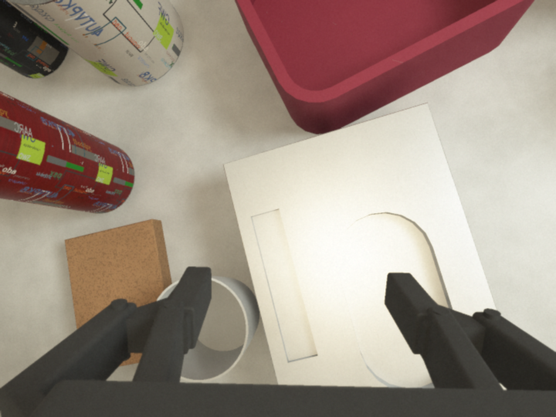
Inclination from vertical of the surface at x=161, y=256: 2°
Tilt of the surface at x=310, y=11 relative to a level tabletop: 0°
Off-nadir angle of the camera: 11°
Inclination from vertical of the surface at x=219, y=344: 90°
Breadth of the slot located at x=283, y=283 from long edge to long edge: 1.8cm
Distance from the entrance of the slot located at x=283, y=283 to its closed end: 0.4cm
